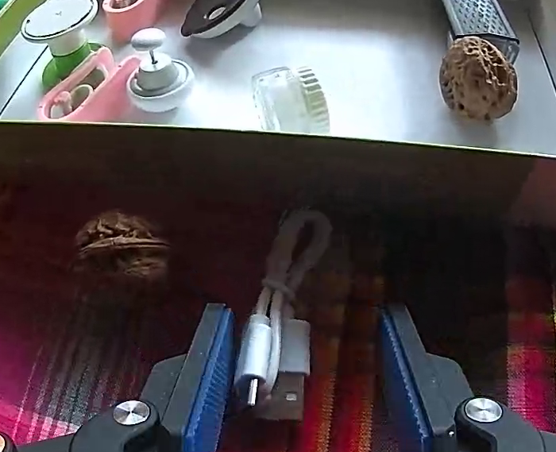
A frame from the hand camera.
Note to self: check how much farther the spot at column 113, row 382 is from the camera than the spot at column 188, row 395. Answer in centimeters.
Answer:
4.0 centimeters
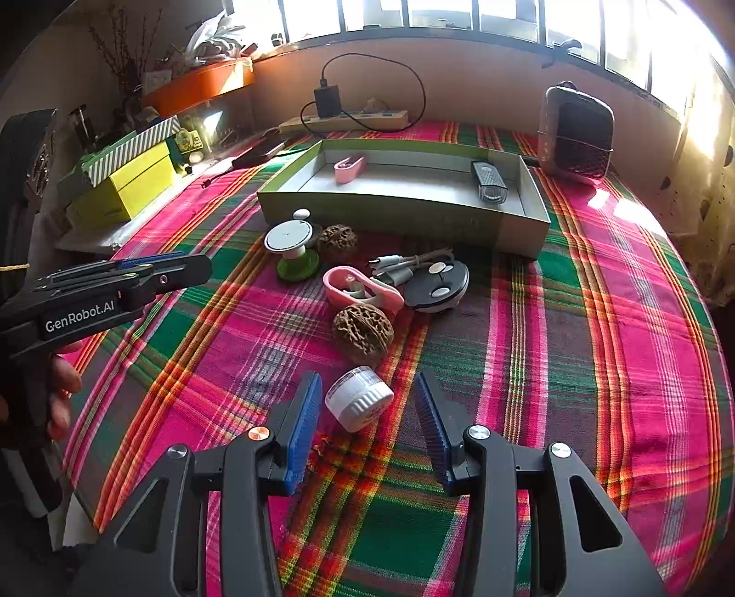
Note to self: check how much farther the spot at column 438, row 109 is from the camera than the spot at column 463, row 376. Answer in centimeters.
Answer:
33.5 centimeters
